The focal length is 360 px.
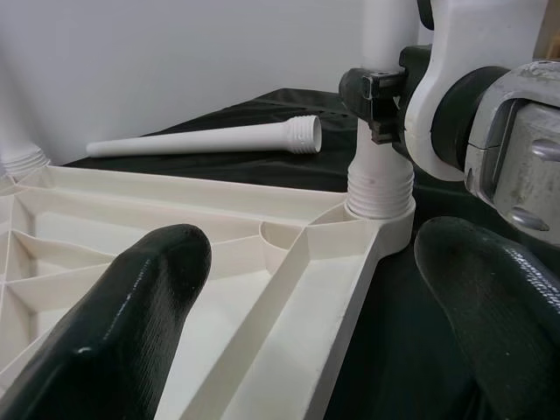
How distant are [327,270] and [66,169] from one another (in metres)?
0.374

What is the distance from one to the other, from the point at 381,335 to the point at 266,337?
0.236 ft

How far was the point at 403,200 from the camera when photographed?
26.3 centimetres

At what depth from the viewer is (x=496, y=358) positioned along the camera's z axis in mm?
71

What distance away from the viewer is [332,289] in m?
0.231

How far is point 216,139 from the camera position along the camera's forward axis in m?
0.462

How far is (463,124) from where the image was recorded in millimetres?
144

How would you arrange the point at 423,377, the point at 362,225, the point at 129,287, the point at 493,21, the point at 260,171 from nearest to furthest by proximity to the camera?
the point at 129,287 < the point at 493,21 < the point at 423,377 < the point at 362,225 < the point at 260,171

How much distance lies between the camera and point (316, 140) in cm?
44.4

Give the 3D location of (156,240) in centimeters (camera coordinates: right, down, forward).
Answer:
(-3.0, 0.7, 8.2)

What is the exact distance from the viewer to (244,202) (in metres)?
0.321

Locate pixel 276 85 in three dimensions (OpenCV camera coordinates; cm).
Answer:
(-1.7, -26.7, 74.8)

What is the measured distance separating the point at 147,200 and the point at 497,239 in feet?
1.177

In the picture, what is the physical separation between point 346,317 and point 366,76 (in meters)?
0.139

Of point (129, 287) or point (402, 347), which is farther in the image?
point (402, 347)

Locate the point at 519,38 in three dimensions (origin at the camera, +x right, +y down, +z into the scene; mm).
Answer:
(99, -73, 147)

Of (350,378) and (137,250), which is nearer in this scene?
(137,250)

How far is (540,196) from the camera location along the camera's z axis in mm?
113

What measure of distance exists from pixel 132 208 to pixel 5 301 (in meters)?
0.140

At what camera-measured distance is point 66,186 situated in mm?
447

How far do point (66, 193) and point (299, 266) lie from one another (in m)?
0.307

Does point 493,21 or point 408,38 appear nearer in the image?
point 493,21

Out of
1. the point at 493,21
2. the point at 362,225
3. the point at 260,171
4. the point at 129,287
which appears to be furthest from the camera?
the point at 260,171
